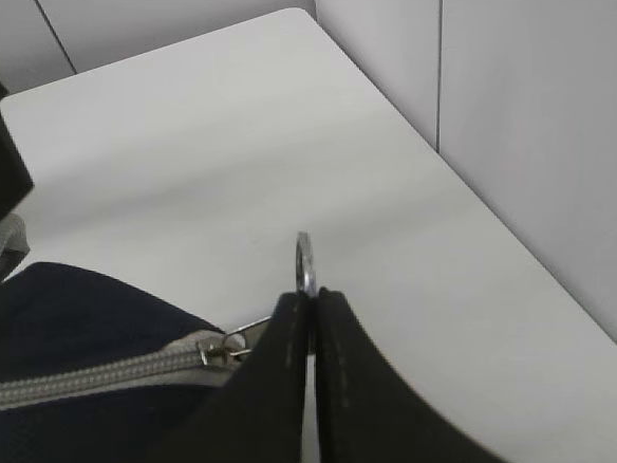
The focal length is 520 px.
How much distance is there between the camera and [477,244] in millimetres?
407

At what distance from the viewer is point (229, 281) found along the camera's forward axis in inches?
16.73

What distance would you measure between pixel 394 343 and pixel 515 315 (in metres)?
0.09

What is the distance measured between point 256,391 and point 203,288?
0.36 meters

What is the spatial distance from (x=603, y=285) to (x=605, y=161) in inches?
3.42

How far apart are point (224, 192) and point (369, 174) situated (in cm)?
14.2

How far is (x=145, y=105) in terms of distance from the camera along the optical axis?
0.66m

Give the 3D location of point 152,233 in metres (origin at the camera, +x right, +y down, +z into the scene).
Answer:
(-0.144, 0.001, 0.484)

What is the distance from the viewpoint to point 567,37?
0.957 ft

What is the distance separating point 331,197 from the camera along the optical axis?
47.6 cm

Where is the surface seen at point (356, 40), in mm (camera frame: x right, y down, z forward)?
(61, -241, 650)

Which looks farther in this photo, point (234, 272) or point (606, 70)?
point (234, 272)

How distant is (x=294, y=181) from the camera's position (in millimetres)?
503

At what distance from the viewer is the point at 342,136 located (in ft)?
1.77

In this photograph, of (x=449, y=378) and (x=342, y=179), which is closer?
(x=449, y=378)

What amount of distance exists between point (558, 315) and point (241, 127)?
381 millimetres

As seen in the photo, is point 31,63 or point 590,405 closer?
point 590,405

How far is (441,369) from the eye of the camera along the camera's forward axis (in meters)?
0.34

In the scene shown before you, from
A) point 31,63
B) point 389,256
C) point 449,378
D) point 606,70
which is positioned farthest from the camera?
point 31,63

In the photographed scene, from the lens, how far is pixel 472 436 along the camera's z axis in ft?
1.01

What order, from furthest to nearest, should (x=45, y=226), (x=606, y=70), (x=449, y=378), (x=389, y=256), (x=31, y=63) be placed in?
(x=31, y=63) > (x=45, y=226) > (x=389, y=256) > (x=449, y=378) > (x=606, y=70)

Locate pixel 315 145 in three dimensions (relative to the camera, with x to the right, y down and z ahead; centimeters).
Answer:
(0.7, -9.0, 53.7)

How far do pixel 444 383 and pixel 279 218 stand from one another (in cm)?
20.7
